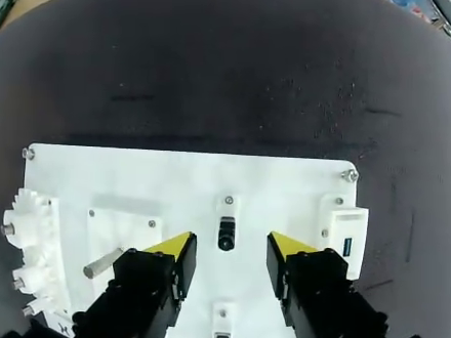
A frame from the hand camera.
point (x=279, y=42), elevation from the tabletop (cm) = 0.0
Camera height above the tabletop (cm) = 14.9
